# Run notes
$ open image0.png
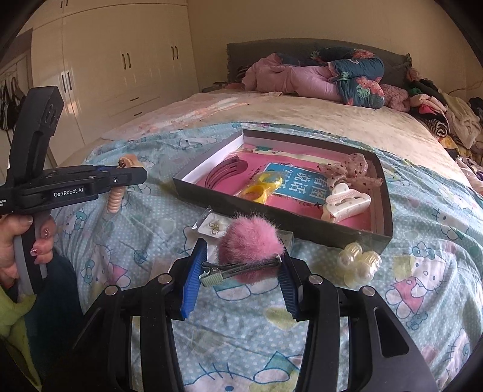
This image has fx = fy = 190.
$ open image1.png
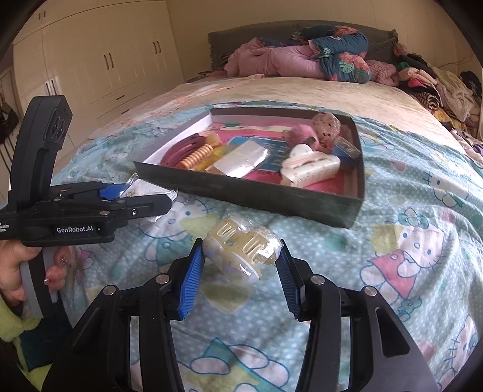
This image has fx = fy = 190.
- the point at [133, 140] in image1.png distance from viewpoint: 17.2 inches
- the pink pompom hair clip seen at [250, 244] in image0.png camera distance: 3.6 inches
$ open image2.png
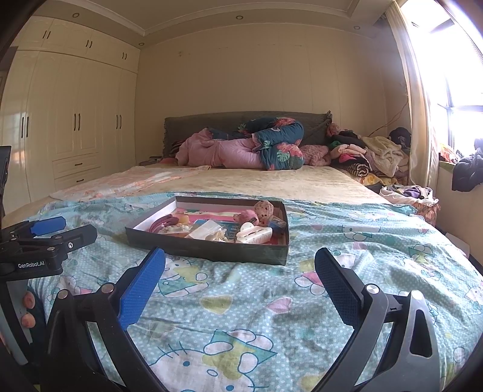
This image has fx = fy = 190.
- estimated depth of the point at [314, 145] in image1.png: 8.2 inches
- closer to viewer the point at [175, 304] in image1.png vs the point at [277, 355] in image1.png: the point at [175, 304] in image1.png
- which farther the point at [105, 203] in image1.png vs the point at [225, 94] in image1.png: the point at [225, 94] in image1.png
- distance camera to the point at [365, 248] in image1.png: 5.0 inches
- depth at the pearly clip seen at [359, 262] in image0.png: 5.4 inches
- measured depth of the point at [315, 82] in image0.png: 37.5 inches
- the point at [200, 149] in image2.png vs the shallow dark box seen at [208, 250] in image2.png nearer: the shallow dark box seen at [208, 250] in image2.png
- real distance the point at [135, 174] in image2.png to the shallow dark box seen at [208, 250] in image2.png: 48.3 inches
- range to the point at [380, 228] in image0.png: 7.1 inches
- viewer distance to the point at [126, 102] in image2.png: 90.7 inches
